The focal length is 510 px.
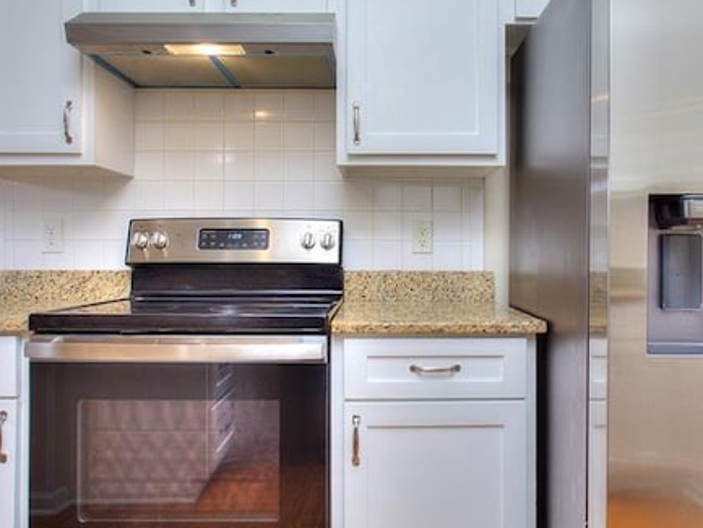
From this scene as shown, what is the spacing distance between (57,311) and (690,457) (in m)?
1.52

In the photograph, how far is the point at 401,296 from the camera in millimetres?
1793

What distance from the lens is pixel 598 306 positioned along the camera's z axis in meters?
1.02

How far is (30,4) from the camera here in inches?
60.1

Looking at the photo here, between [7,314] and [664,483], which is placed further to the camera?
[7,314]

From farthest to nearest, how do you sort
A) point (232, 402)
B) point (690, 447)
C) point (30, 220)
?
point (30, 220)
point (232, 402)
point (690, 447)

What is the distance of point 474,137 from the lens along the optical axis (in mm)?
1459

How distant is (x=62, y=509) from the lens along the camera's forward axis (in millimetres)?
1341

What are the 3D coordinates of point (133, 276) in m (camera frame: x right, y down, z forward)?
(-0.76, 0.04, 1.83)

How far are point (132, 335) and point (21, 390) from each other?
13.3 inches

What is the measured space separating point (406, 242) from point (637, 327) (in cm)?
93

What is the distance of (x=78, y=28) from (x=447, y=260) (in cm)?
131

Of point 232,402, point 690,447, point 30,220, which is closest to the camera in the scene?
point 690,447

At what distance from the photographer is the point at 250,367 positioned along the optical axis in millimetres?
1285

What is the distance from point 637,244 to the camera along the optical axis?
0.98 meters

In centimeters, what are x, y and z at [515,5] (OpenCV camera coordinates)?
(49, -76, 144)

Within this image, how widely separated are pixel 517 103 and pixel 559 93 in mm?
388

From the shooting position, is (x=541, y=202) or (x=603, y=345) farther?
(x=541, y=202)

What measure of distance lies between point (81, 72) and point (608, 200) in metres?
1.50

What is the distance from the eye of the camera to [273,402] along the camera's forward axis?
1292 millimetres

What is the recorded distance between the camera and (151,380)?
1299 mm

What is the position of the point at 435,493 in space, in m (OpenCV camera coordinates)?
(0.21, 0.57, 1.28)

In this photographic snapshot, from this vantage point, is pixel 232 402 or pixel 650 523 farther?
pixel 232 402
